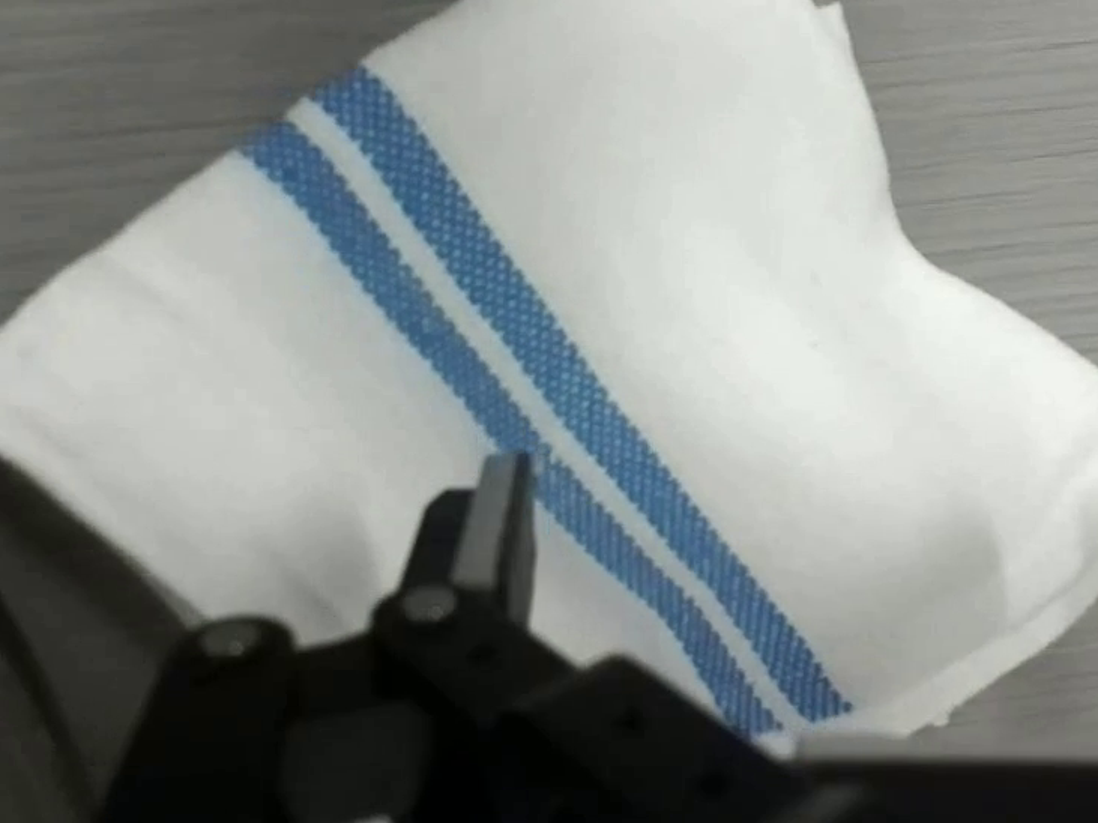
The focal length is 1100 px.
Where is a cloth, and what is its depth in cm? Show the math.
Location: (552, 251)
Opposite edges: (298, 104), (809, 728)
Apparent size = √((809 − 298)² + (728 − 104)²) = 807 px
Physical size ≈ 14.2 cm
Distance from the camera = focal length × physical size / apparent size = 1100 × 14.2 / 807 = 19.4 cm
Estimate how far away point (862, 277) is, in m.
0.198
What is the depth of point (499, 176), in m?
0.180
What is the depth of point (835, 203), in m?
0.196
